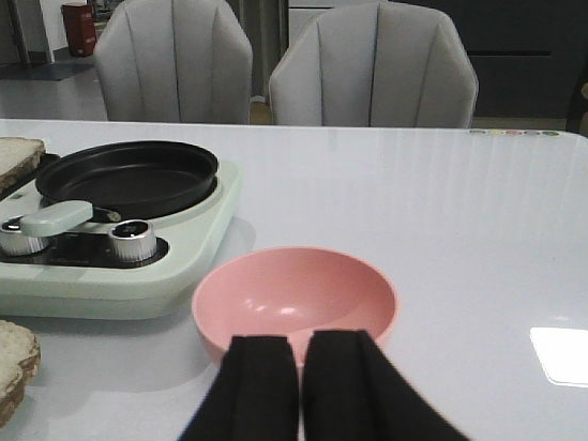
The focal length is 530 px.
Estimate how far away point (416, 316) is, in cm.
41.6
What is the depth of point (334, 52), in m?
1.281
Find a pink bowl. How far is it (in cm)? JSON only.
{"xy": [291, 292], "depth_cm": 39.6}
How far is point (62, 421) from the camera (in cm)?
32.6
